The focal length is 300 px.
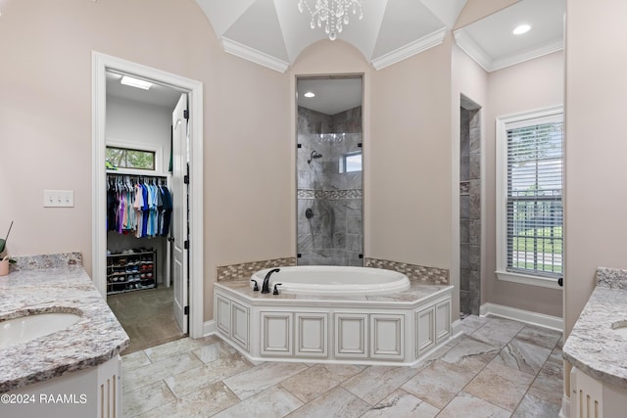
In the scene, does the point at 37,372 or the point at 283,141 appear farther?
the point at 283,141

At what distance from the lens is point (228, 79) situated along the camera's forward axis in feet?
9.98

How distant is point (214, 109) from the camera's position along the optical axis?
2.94 metres

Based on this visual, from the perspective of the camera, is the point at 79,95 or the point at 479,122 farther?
the point at 479,122

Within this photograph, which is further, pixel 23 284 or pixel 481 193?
pixel 481 193

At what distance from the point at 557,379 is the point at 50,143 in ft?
13.0

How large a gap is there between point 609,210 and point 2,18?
3841 mm

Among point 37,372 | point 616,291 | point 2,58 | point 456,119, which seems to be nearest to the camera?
point 37,372

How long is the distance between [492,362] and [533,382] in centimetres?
30

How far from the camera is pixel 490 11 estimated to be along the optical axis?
8.73 feet

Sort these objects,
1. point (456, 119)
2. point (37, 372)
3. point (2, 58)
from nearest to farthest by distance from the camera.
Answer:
1. point (37, 372)
2. point (2, 58)
3. point (456, 119)

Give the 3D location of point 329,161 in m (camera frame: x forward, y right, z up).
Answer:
(4.02, 0.22, 0.65)

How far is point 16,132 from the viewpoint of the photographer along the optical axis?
6.46 feet

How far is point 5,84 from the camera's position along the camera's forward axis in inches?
76.3

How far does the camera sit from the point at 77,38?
2.20m

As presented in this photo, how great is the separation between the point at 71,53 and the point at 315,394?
2943mm

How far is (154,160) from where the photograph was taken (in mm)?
4949

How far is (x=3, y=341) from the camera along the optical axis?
1128 millimetres

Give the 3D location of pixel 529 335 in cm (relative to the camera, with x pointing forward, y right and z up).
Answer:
(292, 211, -123)

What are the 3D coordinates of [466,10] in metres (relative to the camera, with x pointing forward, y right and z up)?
(2.78, 1.42, 1.85)

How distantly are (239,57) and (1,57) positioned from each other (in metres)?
1.82

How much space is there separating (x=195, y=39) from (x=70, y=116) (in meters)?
1.31

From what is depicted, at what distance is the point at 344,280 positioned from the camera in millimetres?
3275
